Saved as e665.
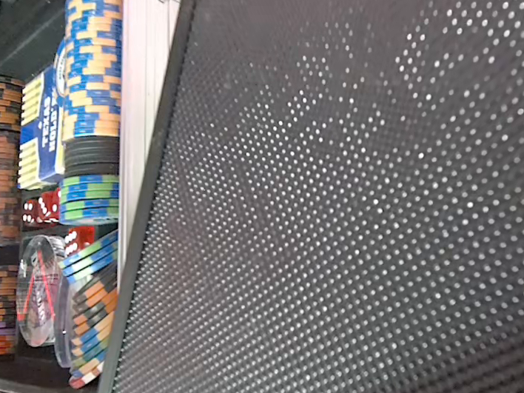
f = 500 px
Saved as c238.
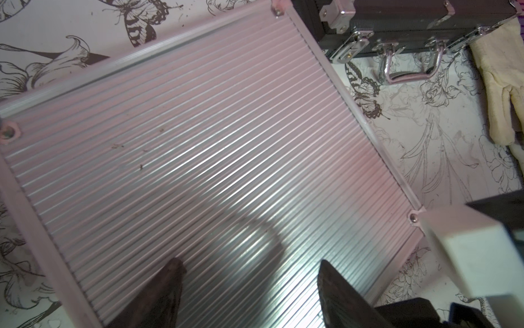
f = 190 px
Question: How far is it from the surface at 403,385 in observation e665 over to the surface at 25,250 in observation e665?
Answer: 31 centimeters

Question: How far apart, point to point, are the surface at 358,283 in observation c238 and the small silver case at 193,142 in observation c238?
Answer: 14 centimeters

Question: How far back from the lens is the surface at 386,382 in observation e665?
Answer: 9 centimeters

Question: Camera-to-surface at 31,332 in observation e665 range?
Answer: 31 centimeters

